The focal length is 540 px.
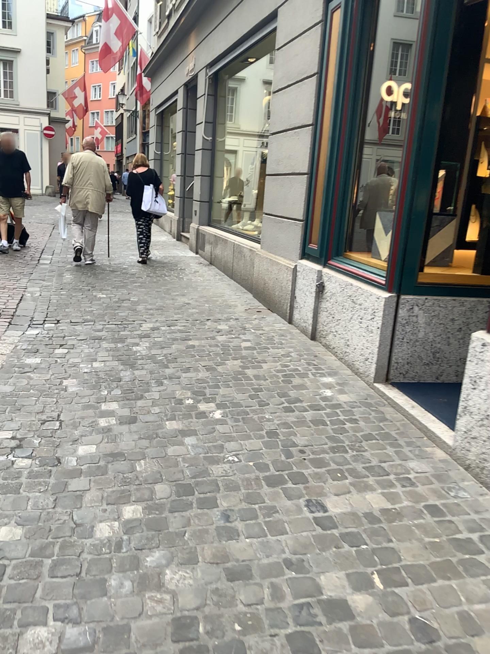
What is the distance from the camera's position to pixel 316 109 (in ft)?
14.1

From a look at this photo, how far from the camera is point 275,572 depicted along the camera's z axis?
187cm

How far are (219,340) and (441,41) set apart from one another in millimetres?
2563

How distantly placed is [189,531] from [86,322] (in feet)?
9.84

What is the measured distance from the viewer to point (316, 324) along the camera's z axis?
450 centimetres

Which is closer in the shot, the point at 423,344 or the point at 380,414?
the point at 380,414

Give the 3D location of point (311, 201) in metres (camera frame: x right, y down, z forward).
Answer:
(0.55, -0.96, 4.42)

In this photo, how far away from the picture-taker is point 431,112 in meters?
3.17

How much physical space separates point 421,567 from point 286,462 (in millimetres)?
821

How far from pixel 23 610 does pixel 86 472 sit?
2.58 feet

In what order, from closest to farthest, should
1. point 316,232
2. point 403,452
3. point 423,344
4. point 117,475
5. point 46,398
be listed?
point 117,475 → point 403,452 → point 46,398 → point 423,344 → point 316,232

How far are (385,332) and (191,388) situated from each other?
129 centimetres

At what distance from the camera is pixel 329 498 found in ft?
7.62

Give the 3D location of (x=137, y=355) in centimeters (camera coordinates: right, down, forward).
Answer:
(-77, 26, 396)

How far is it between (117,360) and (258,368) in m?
0.99

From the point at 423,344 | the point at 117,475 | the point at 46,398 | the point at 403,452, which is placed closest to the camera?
the point at 117,475

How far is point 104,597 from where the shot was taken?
5.60 feet

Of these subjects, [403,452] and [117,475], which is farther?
[403,452]

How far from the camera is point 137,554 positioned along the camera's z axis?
1910mm

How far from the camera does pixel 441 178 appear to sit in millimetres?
4301

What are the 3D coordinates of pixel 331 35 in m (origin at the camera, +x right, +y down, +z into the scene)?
(0.66, -2.14, 4.11)

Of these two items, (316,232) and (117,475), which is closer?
(117,475)

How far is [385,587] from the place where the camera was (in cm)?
182
